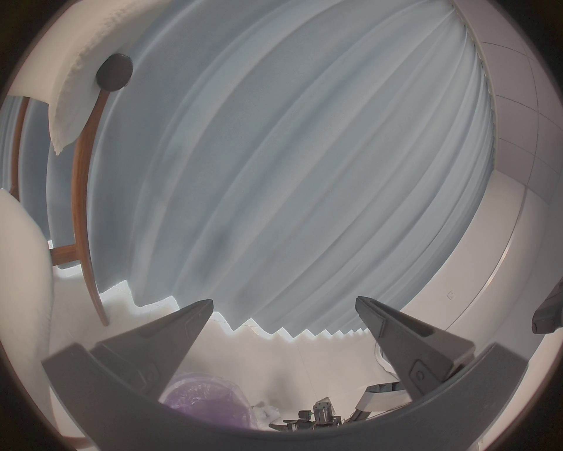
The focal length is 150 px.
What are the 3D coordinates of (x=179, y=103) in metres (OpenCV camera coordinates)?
(-0.218, -0.263, 0.232)

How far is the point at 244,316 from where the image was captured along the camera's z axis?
576mm

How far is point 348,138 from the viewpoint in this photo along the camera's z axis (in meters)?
0.36

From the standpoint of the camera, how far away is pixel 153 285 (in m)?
0.39

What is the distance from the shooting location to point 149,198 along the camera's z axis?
30.0 centimetres

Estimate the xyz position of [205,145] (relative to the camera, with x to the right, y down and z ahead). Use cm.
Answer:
(-14.1, -14.9, 24.6)

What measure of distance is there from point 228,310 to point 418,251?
1.09 metres

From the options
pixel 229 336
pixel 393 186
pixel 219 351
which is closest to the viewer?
pixel 393 186

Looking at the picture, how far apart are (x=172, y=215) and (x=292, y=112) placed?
0.36 m

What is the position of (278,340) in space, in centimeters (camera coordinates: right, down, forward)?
(-1.3, 64.6, 73.7)

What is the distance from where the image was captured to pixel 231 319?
60.6 cm

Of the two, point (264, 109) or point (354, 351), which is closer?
point (264, 109)

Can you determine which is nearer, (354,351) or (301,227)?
(301,227)

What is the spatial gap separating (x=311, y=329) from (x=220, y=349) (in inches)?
23.86

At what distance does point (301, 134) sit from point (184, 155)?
9.52 inches

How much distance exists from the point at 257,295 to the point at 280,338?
0.44 metres

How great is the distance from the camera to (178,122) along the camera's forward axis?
0.773 ft

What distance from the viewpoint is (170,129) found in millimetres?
247

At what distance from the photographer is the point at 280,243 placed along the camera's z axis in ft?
1.64

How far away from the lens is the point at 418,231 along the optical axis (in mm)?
601

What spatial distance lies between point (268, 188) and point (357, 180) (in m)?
0.26

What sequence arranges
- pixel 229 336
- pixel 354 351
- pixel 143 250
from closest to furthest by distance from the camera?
1. pixel 143 250
2. pixel 229 336
3. pixel 354 351

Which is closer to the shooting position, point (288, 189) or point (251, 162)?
point (288, 189)
